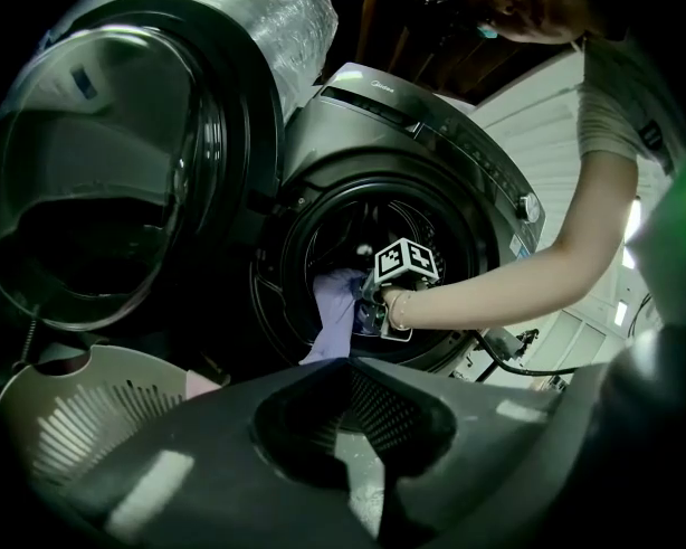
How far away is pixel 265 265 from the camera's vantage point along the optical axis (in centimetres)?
30.2

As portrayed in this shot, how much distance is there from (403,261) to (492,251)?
20.1 centimetres

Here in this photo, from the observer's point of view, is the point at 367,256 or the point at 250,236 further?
the point at 367,256

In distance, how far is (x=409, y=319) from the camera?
0.235 meters

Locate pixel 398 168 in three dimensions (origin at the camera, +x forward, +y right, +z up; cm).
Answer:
(24.7, 9.2, 17.8)

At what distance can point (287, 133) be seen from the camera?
242mm

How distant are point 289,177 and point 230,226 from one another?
0.420 ft

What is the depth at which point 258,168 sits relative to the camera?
0.185 metres

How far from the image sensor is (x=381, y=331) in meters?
0.280

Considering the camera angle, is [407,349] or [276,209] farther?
[407,349]

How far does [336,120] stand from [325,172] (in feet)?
0.326

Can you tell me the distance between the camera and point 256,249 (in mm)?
257

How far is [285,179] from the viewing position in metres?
0.255

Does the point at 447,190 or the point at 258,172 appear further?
the point at 447,190

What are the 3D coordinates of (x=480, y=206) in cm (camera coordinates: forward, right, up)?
(24.5, 25.2, 12.5)

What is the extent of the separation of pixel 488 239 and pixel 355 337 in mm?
356

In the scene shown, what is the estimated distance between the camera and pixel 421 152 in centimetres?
23.0
